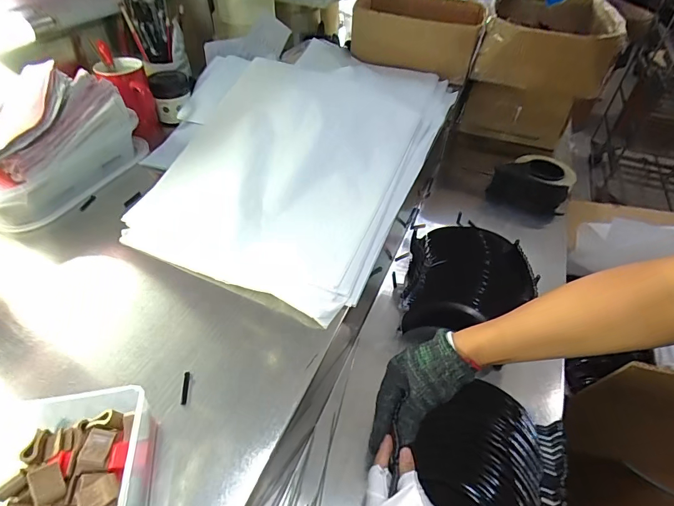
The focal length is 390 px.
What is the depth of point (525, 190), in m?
0.821
